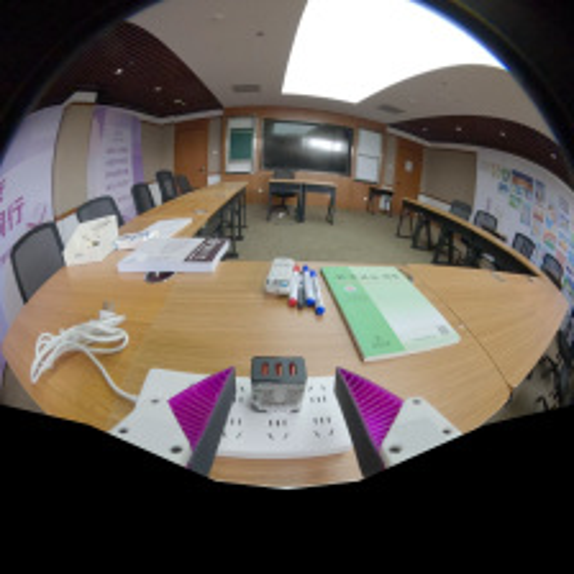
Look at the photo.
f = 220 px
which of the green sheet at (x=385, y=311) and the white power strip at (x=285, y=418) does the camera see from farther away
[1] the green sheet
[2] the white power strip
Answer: 1
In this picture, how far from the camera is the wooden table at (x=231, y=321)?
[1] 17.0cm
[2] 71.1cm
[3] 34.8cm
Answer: 3
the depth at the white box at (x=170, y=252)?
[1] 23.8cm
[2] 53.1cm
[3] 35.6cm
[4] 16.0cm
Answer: 2
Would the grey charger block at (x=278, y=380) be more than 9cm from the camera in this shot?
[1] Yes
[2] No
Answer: 1
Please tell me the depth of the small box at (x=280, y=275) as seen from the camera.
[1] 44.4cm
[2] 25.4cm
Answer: 1
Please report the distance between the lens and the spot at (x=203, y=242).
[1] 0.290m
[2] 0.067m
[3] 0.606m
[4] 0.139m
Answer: 3
